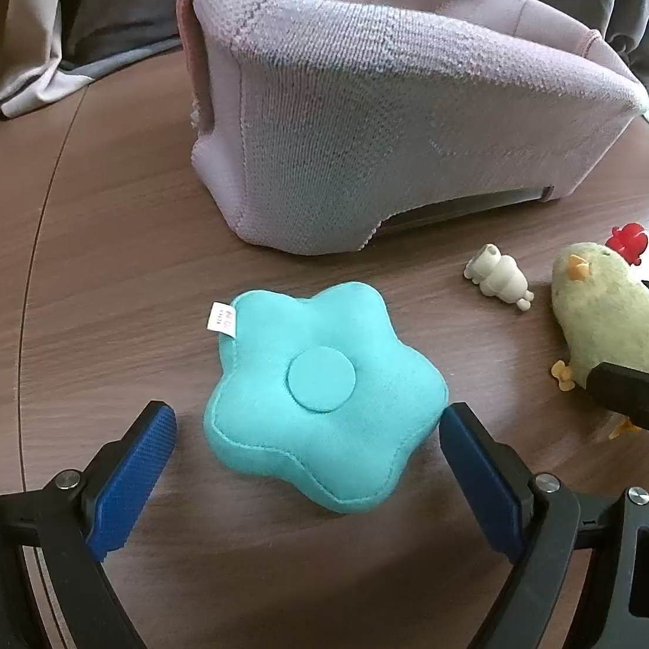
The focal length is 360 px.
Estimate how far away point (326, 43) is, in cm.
6.4
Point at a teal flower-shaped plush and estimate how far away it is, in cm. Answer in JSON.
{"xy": [326, 398], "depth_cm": 10.3}
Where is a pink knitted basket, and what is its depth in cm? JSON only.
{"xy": [364, 134], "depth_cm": 9.1}
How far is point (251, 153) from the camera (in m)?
0.11
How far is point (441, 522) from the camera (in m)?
0.10
